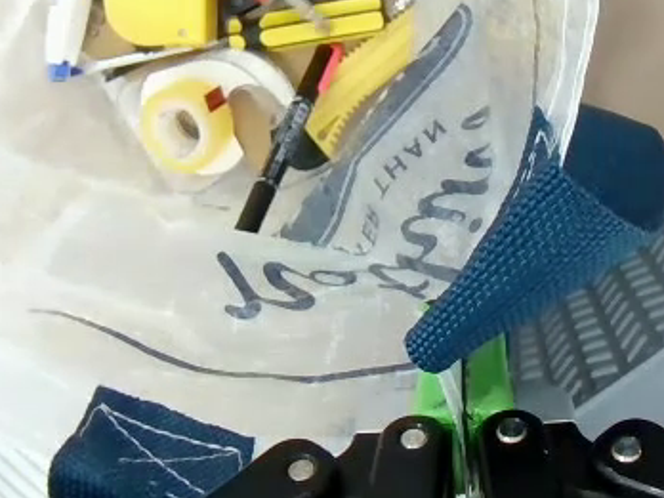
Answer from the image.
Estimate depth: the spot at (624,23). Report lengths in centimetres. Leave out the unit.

33.3

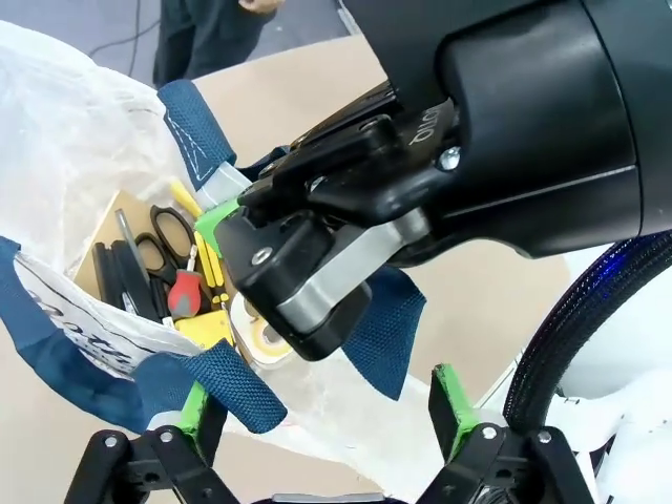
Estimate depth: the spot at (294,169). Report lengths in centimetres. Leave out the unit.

11.7

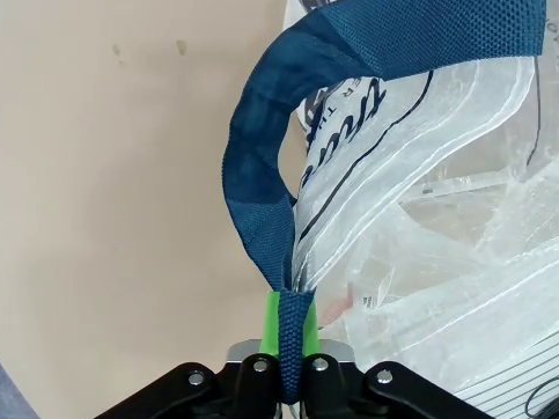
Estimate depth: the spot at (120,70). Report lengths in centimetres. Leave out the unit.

33.2

